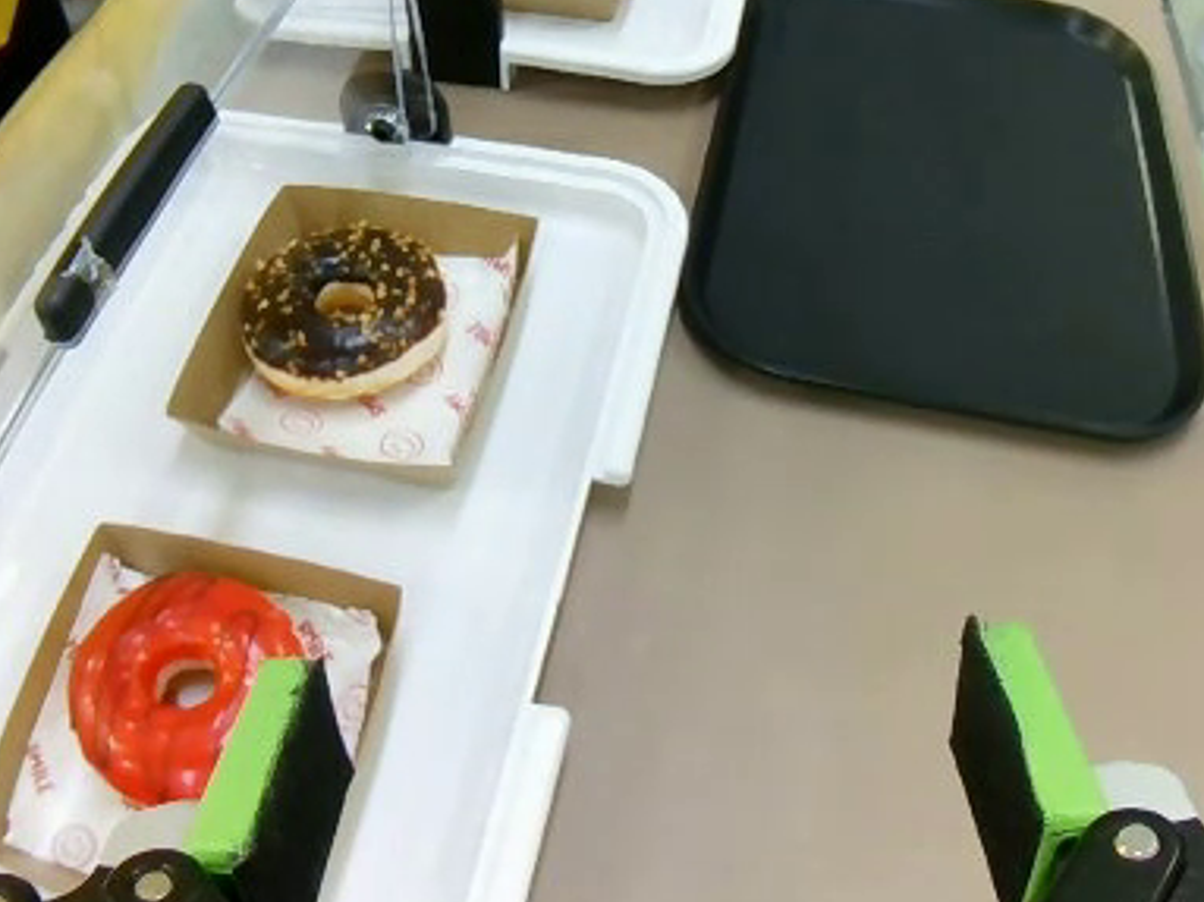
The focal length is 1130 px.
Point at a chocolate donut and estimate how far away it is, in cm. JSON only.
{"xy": [347, 309], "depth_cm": 49.2}
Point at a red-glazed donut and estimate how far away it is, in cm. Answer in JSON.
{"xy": [187, 623], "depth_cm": 39.5}
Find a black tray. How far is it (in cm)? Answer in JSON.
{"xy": [941, 212], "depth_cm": 58.0}
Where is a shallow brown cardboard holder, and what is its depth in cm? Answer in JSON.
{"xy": [152, 551], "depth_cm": 42.8}
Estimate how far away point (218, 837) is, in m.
0.104
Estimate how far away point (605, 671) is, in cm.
42.9
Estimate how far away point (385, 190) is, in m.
0.568
